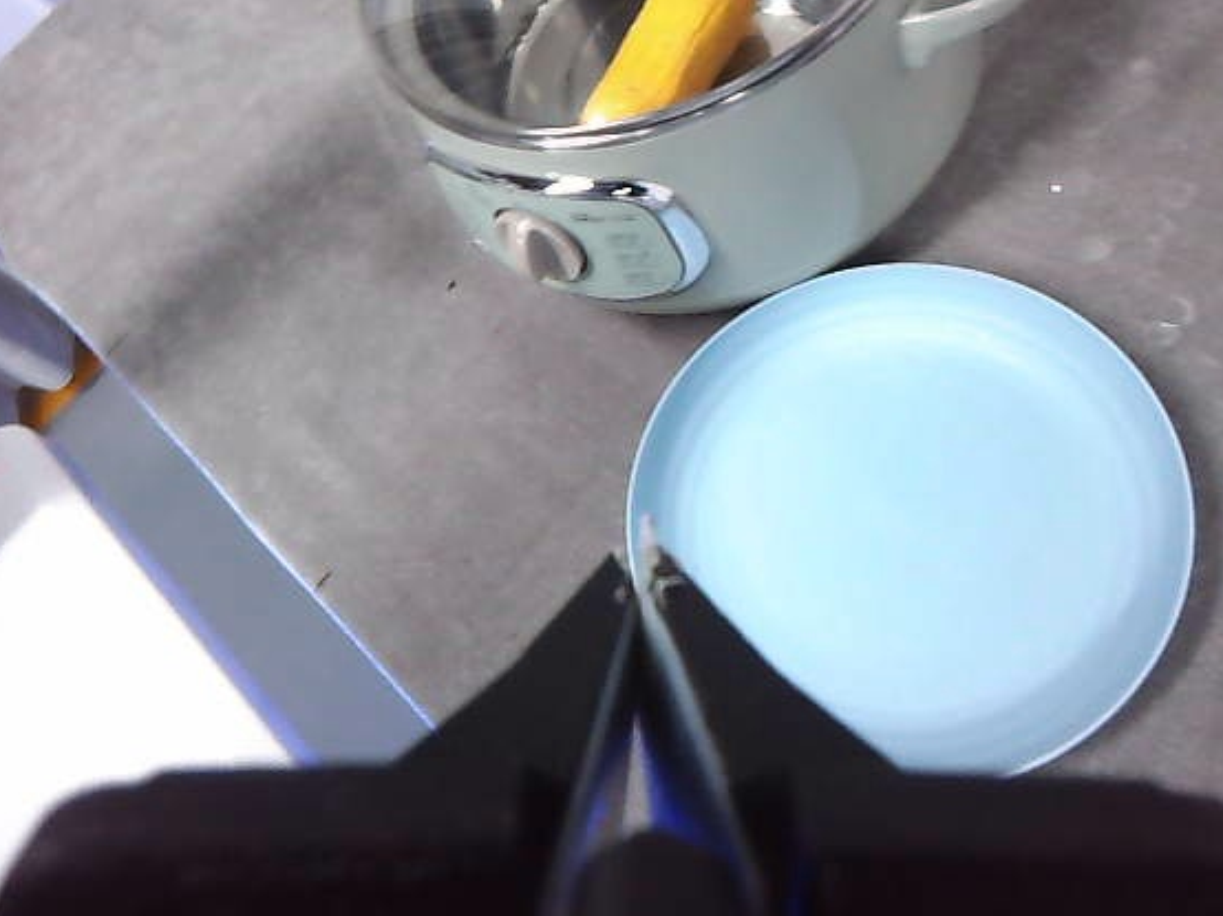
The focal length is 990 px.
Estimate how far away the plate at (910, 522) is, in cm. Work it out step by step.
Physical span: about 19.9 cm
Edge pixels: (713, 338), (1157, 664)
Span in the image = sqrt((1157 - 713)^2 + (664 - 338)^2) = 551 px
Depth = focal length * physical span / span in the image = 990 * 19.9 / 551 = 35.8 cm
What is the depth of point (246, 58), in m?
0.65
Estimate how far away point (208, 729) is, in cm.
44.7
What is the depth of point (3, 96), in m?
0.72
